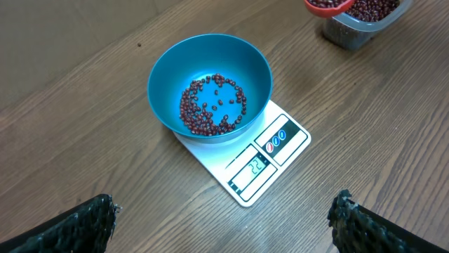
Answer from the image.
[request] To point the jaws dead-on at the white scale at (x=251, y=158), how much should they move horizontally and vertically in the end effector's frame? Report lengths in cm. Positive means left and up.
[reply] [-3.9, -11.8]
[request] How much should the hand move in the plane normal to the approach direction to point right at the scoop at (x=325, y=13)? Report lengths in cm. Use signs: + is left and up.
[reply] [-12.0, 7.6]
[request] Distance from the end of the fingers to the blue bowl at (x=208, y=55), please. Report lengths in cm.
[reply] 30.3
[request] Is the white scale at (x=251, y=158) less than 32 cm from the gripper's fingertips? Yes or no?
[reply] yes
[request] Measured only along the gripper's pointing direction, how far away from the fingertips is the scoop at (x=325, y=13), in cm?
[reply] 23.5
